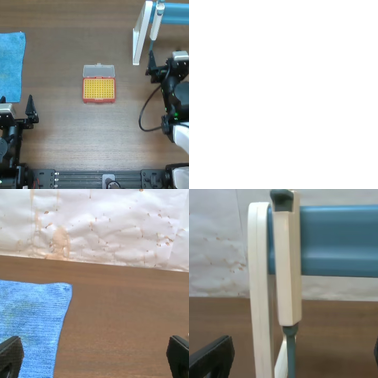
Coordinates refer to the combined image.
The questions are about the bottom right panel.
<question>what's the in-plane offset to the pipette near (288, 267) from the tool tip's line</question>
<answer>The offset is 1.5 cm to the left and 1.4 cm up.</answer>
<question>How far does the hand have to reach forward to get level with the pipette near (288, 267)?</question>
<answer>I'd say 7.0 cm.</answer>
